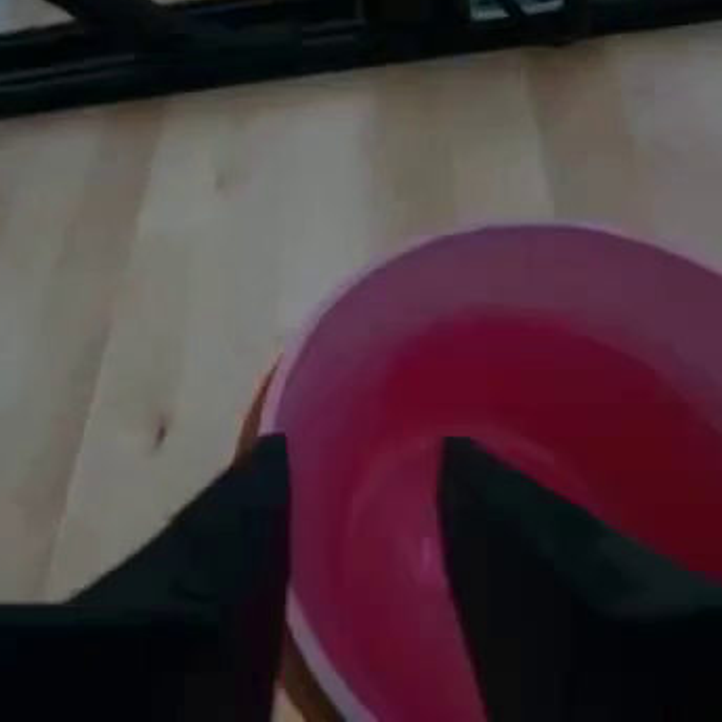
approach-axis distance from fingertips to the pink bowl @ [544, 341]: 11 centimeters
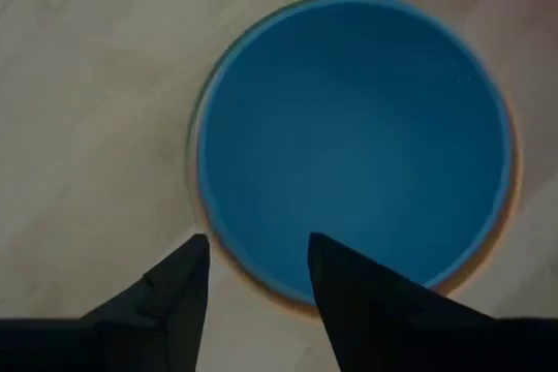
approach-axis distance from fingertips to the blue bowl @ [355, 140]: 13 centimeters
